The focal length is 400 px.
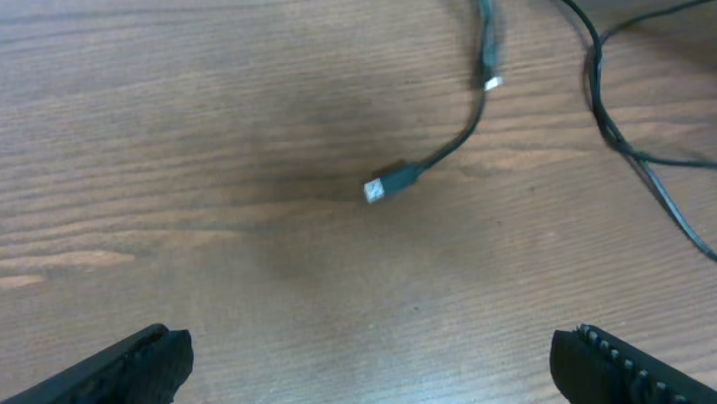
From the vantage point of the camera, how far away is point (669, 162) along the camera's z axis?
0.299 meters

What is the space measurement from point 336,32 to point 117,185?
8.16 inches

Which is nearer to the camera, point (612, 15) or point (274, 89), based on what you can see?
point (274, 89)

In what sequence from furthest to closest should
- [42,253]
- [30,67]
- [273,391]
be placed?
[30,67]
[42,253]
[273,391]

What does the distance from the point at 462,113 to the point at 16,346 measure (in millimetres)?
348

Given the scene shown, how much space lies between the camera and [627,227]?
0.935ft

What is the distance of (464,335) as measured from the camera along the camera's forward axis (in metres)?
0.264

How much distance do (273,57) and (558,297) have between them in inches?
11.15

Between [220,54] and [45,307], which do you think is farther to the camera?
[220,54]

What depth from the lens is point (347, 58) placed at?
32.9cm

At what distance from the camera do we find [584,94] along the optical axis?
0.319 metres

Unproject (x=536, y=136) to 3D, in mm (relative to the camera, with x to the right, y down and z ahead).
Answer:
(139, -51, 307)

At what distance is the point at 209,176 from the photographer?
29.9cm

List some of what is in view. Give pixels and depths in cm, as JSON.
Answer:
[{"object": "table", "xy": [162, 145], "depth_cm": 30.7}]

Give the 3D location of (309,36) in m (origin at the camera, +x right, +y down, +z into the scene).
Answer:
(-0.041, -0.137, 0.336)

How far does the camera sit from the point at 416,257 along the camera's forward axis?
280 mm

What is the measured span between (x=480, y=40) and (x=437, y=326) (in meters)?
0.235

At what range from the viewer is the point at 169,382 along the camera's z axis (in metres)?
0.086
